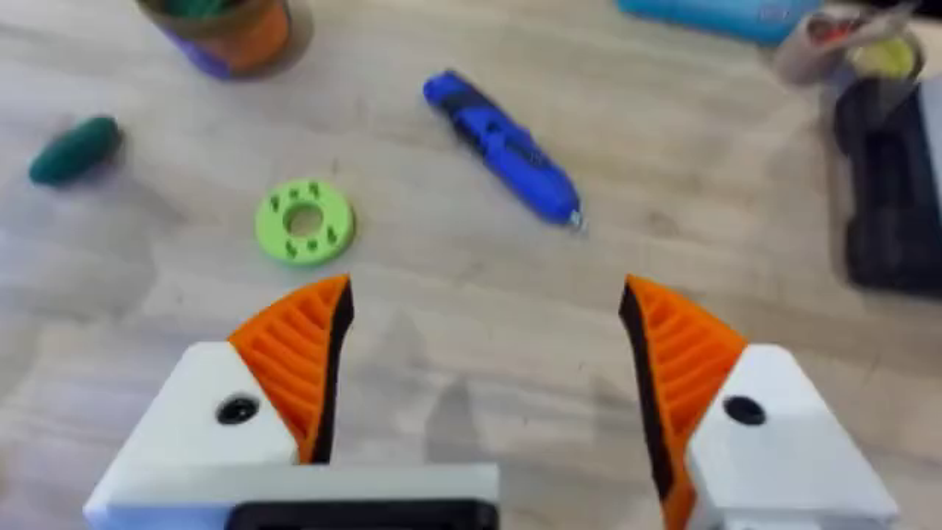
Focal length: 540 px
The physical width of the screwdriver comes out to 53 mm.
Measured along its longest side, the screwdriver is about 213 mm.
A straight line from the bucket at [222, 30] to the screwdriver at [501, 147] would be 283 mm long.
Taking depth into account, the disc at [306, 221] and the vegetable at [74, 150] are 229 mm apart.
